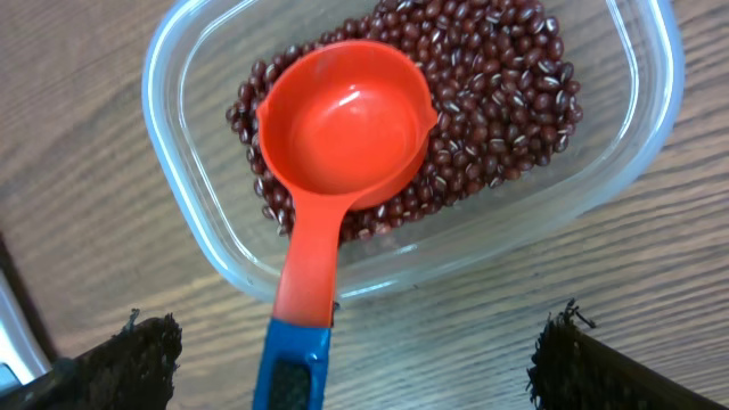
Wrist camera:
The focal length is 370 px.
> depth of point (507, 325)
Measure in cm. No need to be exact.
19 centimeters
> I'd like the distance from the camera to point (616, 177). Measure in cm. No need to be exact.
11 centimeters
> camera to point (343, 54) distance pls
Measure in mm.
143 millimeters
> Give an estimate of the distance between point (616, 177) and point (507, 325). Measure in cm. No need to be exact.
11 centimeters
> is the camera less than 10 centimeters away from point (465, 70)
no
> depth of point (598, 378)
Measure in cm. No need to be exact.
7 centimeters
